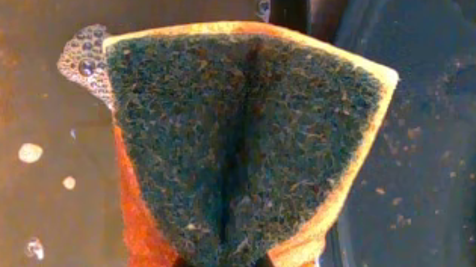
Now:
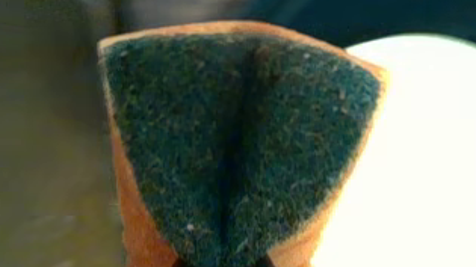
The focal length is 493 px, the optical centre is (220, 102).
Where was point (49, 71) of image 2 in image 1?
out of view
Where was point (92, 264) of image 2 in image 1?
hidden
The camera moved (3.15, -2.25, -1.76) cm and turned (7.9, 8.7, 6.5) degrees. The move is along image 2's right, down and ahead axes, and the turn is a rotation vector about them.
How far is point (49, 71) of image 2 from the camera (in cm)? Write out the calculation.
Match in image 1: out of view, so can't triangulate
Estimated depth ≈ 22.5 cm
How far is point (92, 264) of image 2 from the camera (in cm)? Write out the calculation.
Match in image 1: hidden, so can't triangulate
Estimated depth ≈ 21.4 cm
